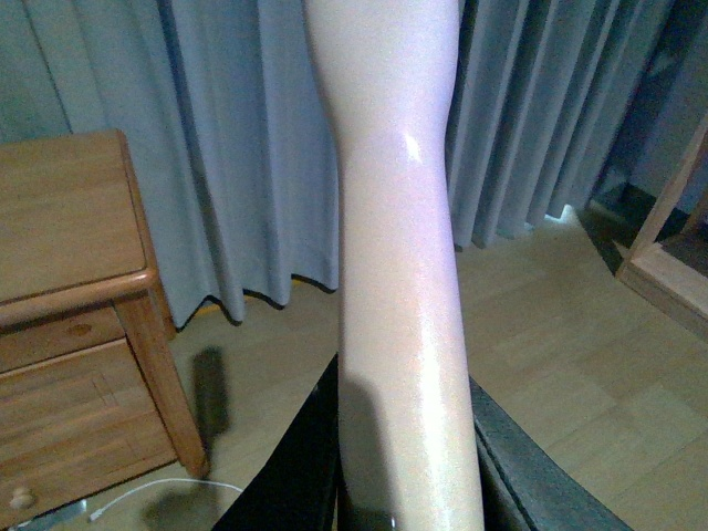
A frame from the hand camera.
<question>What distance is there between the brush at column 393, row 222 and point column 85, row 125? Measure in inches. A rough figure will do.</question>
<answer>Approx. 31 inches.</answer>
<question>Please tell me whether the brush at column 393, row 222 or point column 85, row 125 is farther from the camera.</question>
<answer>Point column 85, row 125.</answer>
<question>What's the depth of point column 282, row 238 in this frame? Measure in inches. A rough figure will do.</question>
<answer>Approx. 38 inches.</answer>
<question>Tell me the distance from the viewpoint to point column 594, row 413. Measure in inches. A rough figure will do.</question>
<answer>Approx. 38 inches.</answer>
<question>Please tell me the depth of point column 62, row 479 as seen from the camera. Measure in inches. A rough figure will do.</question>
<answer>Approx. 24 inches.</answer>
